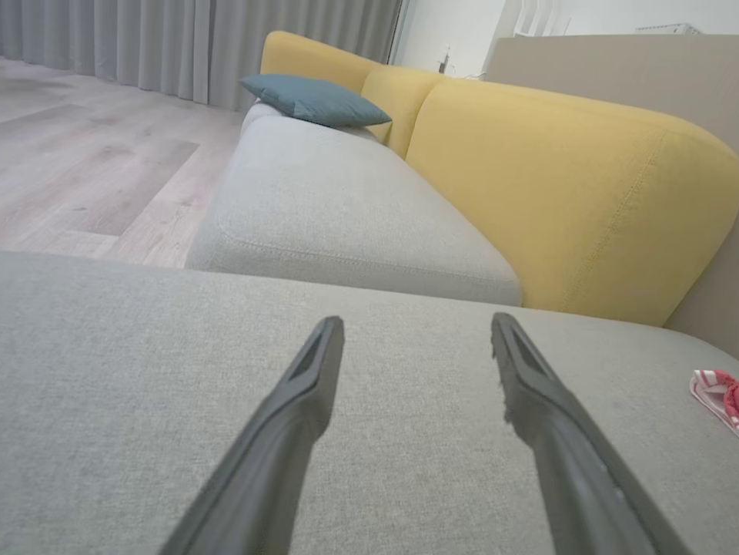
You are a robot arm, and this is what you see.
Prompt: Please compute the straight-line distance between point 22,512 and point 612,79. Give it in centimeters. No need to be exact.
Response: 133

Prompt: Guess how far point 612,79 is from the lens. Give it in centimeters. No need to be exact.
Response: 98

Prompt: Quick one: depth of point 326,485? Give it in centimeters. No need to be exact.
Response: 20

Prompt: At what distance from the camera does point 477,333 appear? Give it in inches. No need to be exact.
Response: 15

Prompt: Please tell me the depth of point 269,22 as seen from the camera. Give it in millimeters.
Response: 3187

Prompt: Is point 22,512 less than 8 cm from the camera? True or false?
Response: false

